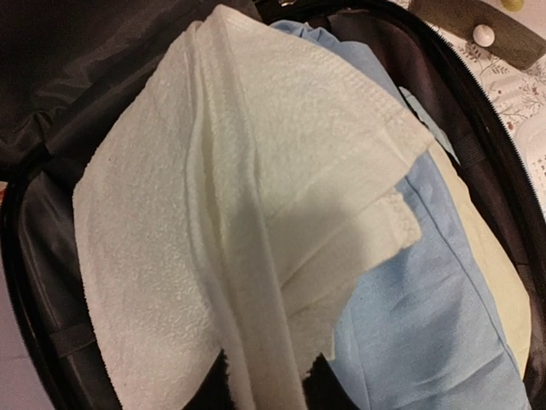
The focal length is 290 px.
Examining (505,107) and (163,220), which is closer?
(163,220)

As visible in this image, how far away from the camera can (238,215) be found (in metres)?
0.100

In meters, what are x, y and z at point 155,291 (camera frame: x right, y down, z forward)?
(-0.054, 0.042, 0.125)

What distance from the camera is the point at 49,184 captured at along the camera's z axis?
0.703 ft

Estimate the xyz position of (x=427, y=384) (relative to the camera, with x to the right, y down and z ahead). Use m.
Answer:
(0.071, 0.083, 0.100)

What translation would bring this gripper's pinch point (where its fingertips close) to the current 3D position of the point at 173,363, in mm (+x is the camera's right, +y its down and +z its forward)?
(-44, 21, 18)

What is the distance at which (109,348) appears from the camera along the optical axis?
0.132 meters

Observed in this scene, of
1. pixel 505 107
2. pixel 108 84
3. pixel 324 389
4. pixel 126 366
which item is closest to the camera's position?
pixel 324 389

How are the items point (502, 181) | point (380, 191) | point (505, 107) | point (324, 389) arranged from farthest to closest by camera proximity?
point (505, 107)
point (502, 181)
point (380, 191)
point (324, 389)

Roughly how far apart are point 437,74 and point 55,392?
40.3 cm

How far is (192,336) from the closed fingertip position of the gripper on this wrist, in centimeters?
3.7

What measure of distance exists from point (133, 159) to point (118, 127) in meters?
0.032

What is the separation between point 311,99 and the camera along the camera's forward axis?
10.5 centimetres

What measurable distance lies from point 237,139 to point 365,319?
96 millimetres

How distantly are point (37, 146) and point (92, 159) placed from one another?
0.288 feet

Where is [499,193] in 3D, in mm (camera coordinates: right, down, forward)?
(172, -6, 171)

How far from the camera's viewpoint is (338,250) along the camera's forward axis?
97 millimetres

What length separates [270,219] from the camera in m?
0.099

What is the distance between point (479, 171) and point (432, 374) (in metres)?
0.156

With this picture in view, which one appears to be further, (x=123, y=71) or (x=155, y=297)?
(x=123, y=71)

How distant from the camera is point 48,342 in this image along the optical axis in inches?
7.06

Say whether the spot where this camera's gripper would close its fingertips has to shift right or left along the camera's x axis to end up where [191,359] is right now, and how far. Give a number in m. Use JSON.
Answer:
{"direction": "left", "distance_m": 0.034}

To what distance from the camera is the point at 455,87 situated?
0.176 meters

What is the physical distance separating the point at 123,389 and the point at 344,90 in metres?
0.182

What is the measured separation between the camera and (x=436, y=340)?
10.4cm

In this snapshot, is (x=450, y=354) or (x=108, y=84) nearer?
(x=450, y=354)

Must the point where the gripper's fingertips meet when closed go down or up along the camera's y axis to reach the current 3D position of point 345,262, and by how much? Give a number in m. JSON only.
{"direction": "up", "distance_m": 0.031}
